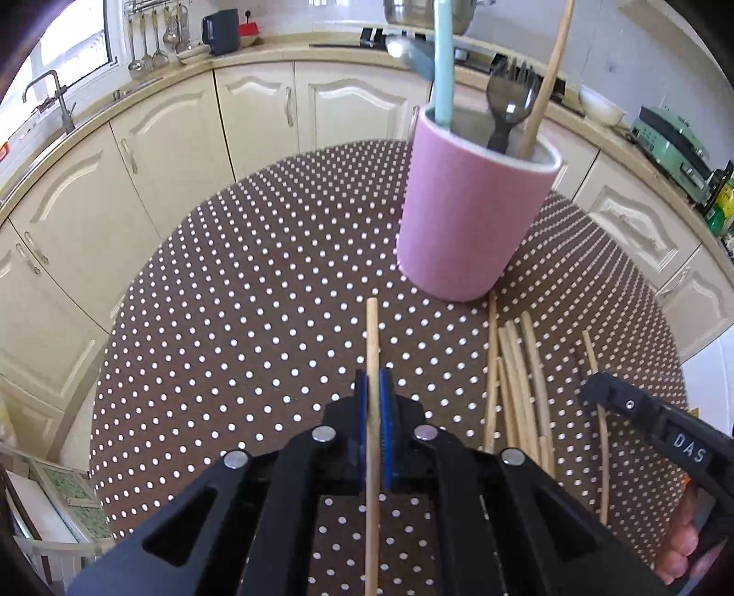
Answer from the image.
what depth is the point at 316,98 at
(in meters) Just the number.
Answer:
0.628
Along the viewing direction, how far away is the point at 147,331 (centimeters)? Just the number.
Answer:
15.8
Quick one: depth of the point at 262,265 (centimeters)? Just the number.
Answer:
19.5
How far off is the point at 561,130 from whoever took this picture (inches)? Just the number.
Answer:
15.7
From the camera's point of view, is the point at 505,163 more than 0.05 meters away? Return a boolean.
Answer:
True
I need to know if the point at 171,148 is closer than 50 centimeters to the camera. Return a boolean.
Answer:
False
